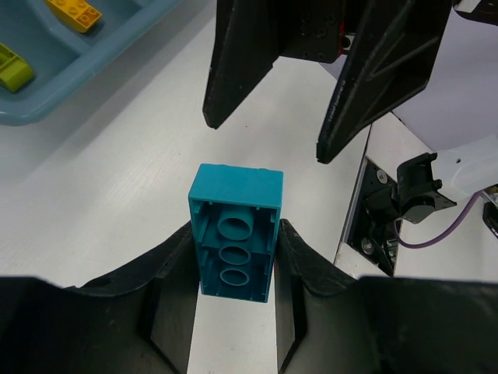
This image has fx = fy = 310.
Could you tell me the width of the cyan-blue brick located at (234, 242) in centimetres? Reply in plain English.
A grasp on the cyan-blue brick located at (234, 242) requires a jaw opening of about 3.1 centimeters.
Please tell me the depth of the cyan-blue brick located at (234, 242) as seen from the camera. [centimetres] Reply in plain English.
The camera sees the cyan-blue brick located at (234, 242) at a depth of 11.7 centimeters.
